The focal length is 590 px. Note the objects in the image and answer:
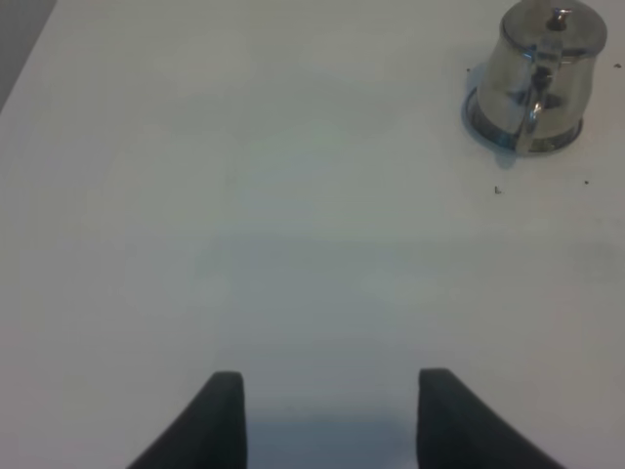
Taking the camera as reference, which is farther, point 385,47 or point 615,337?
point 385,47

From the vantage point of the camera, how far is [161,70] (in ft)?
1.811

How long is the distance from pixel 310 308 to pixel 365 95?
215 millimetres

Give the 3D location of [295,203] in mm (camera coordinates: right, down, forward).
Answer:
(-12, -22, 462)

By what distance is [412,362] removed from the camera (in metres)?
0.386

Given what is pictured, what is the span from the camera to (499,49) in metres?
0.445

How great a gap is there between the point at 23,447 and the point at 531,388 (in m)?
0.314

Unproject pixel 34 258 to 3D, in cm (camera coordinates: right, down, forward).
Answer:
(-20.3, 2.0, 43.9)

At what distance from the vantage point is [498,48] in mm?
447

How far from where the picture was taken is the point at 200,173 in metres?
0.482

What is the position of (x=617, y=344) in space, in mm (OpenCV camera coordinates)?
(198, 73, 389)

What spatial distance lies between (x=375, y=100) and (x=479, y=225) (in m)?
0.152

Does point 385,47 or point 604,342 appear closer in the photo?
point 604,342

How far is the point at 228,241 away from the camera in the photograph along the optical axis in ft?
1.454

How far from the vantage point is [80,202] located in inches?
18.42

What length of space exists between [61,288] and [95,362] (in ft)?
0.217

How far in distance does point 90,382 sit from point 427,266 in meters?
0.240

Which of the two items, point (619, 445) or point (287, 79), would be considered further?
point (287, 79)

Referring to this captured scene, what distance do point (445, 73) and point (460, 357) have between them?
27.1cm

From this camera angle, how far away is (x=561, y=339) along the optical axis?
392mm

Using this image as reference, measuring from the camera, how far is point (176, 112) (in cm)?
52.1
